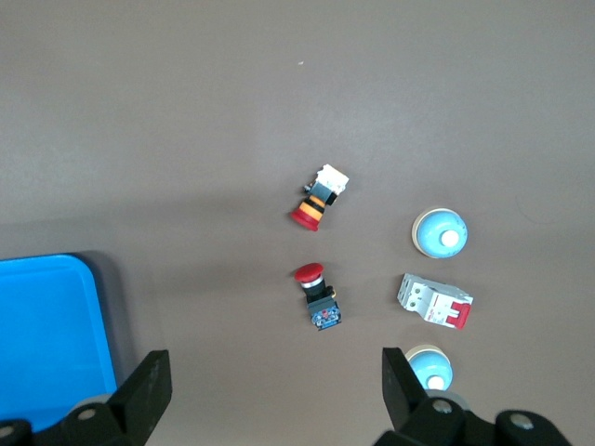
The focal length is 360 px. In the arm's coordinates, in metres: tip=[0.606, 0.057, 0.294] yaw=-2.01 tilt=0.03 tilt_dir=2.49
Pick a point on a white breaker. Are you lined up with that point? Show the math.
White breaker: at (442, 304)
Spot straight below the gripper: (290, 238)
Offset right in the picture ≈ 0.175 m
Offset up in the picture ≈ -0.068 m
Picture right, in the arm's axes = (cos(yaw), sin(yaw)) = (cos(-2.01), sin(-2.01)) = (-0.425, -0.905)
Picture up, in the arm's axes = (-sin(yaw), cos(yaw)) = (0.905, -0.425)
Move = offset right · picture right + offset up · picture up = 0.175 · (-0.425, -0.905) + (-0.068) · (0.905, -0.425) = (-0.136, -0.129) m
Target = tip + move = (0.606, 0.057) + (-0.136, -0.129) = (0.470, -0.072) m
Distance to move = √((-0.136)² + (-0.129)²) = 0.187 m
Lined up (within 0.02 m)? 0.187 ≥ 0.02, so no
